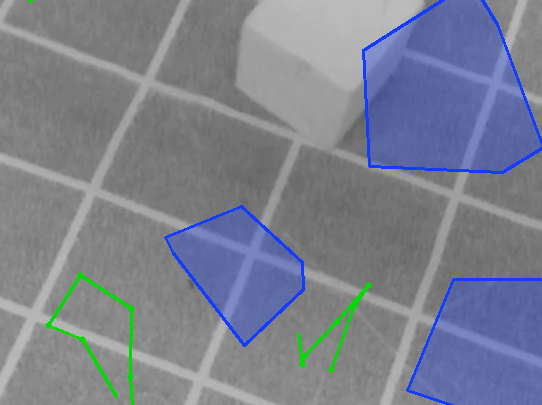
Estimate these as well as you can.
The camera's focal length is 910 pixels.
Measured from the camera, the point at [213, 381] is 0.240 m away.
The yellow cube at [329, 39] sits 0.243 m from the camera.
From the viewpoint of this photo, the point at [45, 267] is 0.248 m away.
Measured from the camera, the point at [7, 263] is 0.248 m away.
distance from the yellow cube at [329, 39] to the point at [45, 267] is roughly 0.099 m
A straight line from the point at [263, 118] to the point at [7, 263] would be 0.085 m long.
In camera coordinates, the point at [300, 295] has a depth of 0.252 m.
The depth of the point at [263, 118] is 0.272 m.
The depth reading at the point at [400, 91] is 0.280 m.
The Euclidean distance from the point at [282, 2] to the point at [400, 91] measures 0.053 m.
